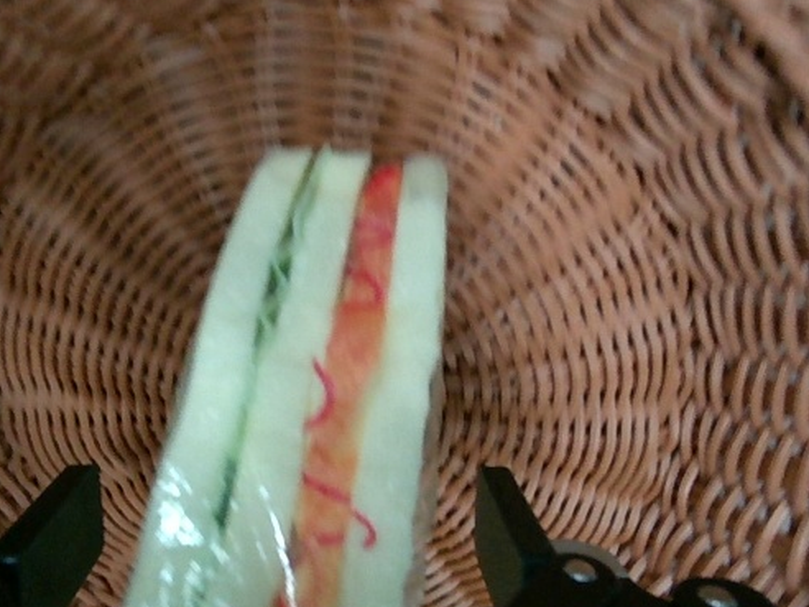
How far is the sandwich at (305, 426) from the end effector fingertips? A rough figure will do. Tell me briefly. 0.05m away.
